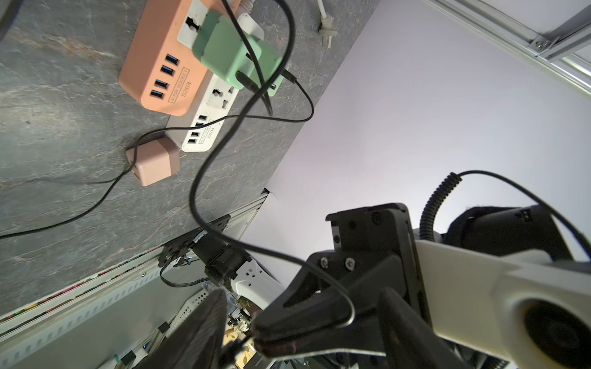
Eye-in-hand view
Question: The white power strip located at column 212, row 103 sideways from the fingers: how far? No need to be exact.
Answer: Left by 4 inches.

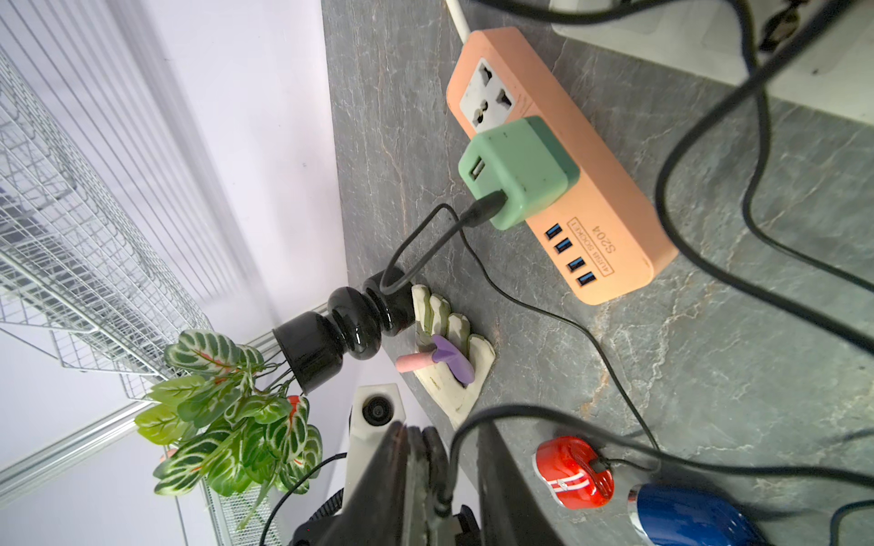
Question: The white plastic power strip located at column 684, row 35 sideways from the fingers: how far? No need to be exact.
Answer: Right by 3 inches.

